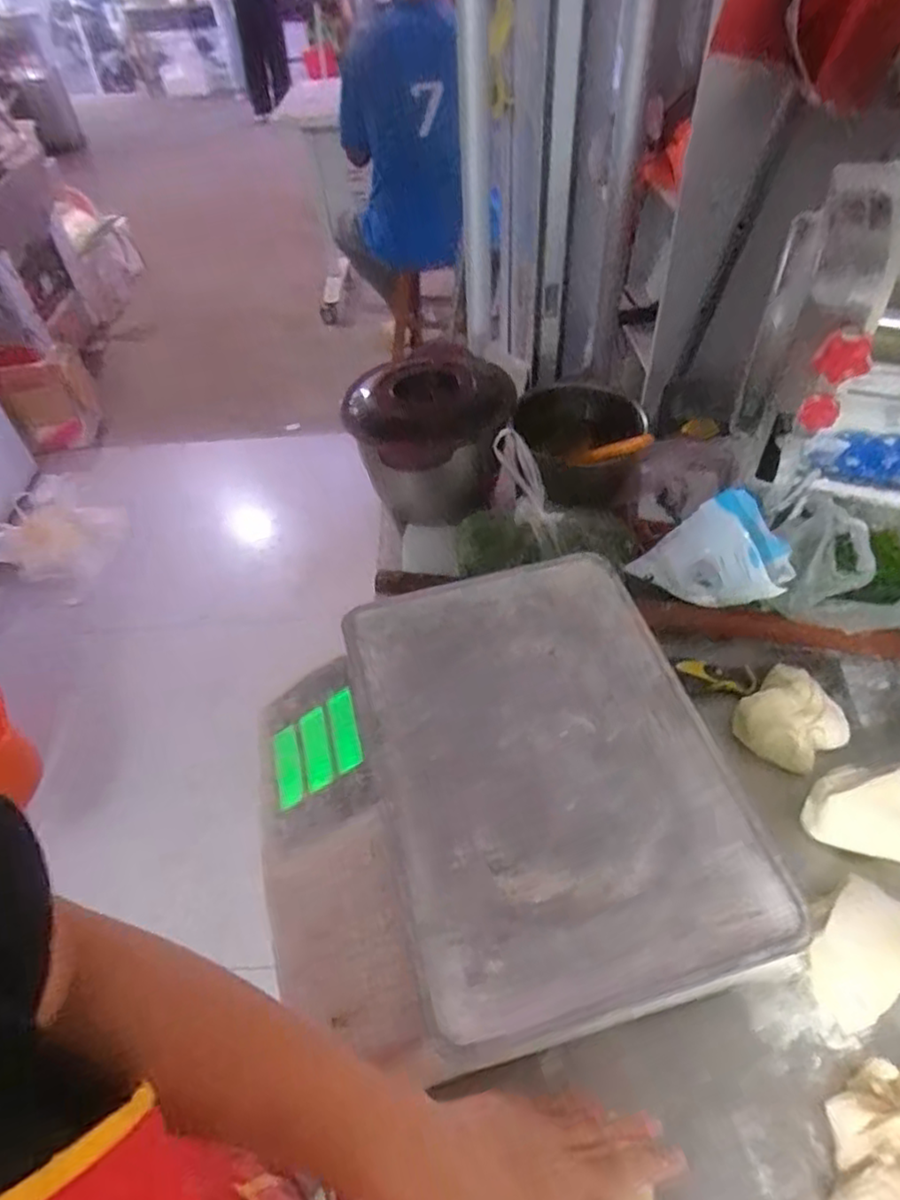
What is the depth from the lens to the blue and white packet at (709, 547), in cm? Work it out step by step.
Edges: (639, 579), (749, 491)
Physical size parallel to the image plane ≈ 13.3 cm
Size in the image = √((749 − 639)² + (579 − 491)²) = 141 px
Focal length ≈ 670 px
Distance from the camera = focal length × physical size / size in the image = 670 × 13.3 / 141 = 63.2 cm
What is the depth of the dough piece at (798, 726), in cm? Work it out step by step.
Edges: (769, 669), (846, 746)
Physical size parallel to the image plane ≈ 9.4 cm
Size in the image = √((846 − 769)² + (746 − 669)²) = 109 px
Distance from the camera = focal length × physical size / size in the image = 670 × 9.4 / 109 = 57.8 cm
